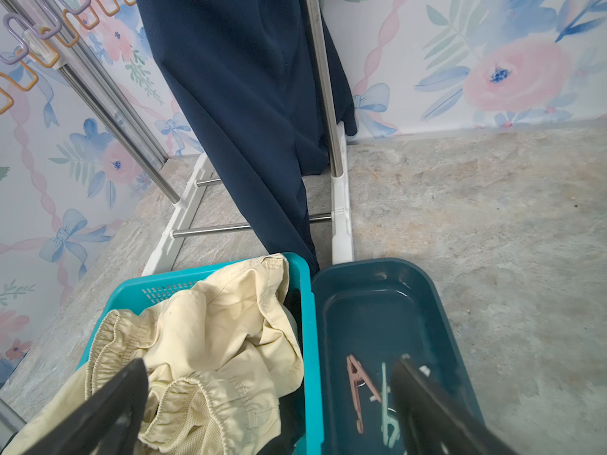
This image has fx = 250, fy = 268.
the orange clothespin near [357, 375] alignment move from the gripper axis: right by 10.7 cm and down by 22.5 cm
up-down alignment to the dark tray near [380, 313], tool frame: down by 18.6 cm
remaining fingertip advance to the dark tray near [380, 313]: 22.2 cm
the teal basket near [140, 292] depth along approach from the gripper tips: 28.8 cm
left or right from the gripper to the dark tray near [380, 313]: right
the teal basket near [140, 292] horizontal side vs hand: left
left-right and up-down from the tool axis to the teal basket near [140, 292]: left by 23.9 cm and down by 20.7 cm
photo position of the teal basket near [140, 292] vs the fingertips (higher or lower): higher
